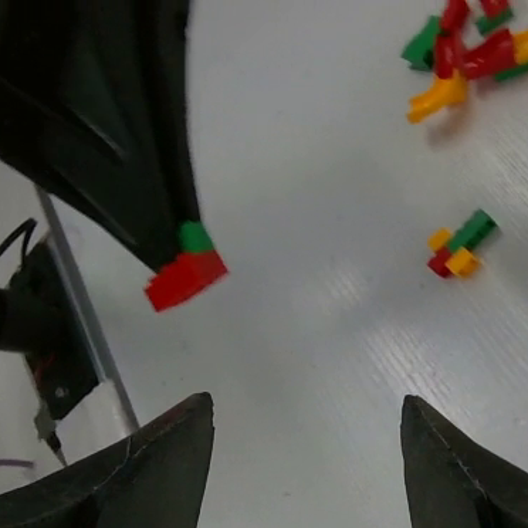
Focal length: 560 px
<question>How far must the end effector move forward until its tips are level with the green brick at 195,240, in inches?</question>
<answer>2.4 inches</answer>
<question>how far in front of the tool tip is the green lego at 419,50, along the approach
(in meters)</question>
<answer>0.316 meters</answer>
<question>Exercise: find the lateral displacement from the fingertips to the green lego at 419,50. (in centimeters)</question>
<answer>right: 6.8 centimeters</answer>
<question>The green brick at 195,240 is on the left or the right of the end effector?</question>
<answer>left</answer>
